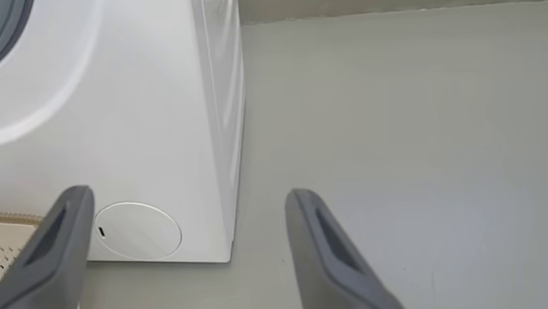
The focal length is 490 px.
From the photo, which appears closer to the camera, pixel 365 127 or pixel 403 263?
pixel 403 263

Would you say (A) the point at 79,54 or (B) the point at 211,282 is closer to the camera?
(A) the point at 79,54

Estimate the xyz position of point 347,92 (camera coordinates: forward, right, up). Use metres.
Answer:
(0.890, 0.125, 0.108)

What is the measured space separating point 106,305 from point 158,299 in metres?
0.063

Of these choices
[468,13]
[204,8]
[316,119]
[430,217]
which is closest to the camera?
[204,8]

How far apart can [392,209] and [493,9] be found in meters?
0.632

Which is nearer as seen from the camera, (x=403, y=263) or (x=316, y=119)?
(x=403, y=263)

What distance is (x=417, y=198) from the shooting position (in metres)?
0.685

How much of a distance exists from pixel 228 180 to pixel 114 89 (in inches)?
7.64

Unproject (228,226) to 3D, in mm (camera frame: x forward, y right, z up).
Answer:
(566, -52, -81)

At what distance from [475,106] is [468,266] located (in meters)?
0.321

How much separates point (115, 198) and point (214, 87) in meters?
0.170

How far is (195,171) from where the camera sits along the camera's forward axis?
1.603 ft

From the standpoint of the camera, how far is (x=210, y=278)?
597mm

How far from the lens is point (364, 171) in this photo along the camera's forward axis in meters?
0.731

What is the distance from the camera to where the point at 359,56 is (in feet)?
3.237

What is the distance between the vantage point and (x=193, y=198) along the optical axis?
1.688ft

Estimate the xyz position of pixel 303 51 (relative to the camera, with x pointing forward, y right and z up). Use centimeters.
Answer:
(101.7, 5.7, 21.1)

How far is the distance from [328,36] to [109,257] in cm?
67.4

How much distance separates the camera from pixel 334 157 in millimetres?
759

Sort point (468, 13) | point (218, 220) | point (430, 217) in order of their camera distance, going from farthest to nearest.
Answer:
point (468, 13) → point (430, 217) → point (218, 220)

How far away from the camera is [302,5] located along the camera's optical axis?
3.591 feet

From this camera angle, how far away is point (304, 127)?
0.818m
